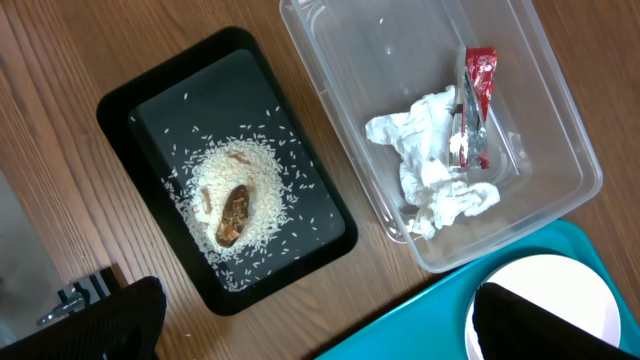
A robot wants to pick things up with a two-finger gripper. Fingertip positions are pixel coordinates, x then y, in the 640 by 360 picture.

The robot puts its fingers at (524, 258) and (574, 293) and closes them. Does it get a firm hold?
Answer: No

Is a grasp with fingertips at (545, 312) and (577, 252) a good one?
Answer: Yes

